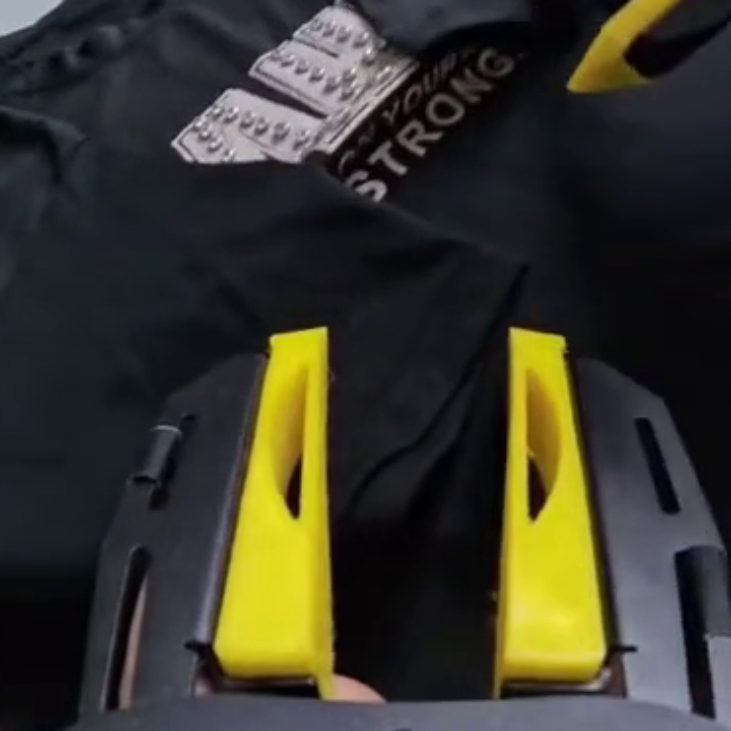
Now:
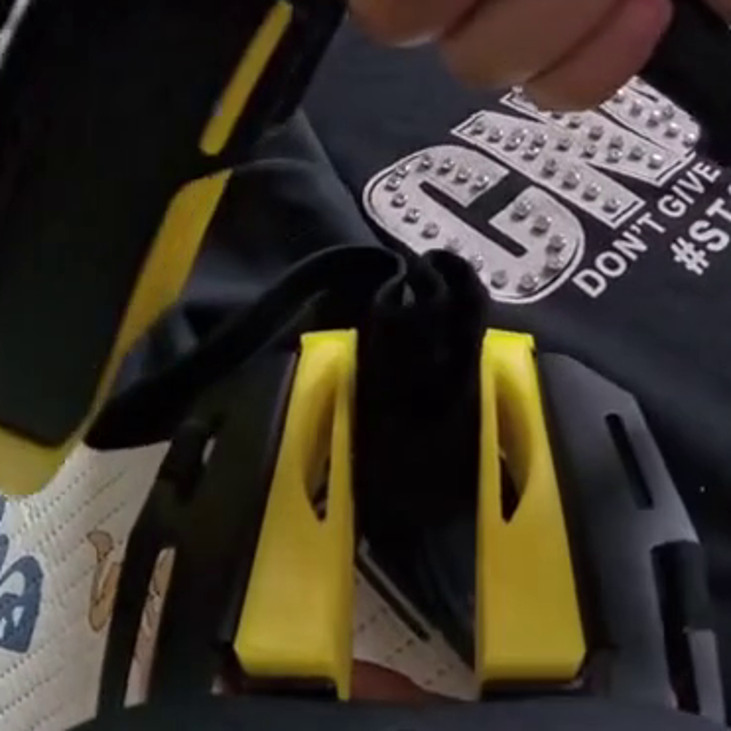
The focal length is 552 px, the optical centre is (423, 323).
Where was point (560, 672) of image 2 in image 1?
on the gripper
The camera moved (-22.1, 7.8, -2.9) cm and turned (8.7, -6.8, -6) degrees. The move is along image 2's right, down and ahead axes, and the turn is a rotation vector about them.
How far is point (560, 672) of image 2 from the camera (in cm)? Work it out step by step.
Match in image 1: it moves with the camera, so can't triangulate
Estimated depth ≈ 6.0 cm
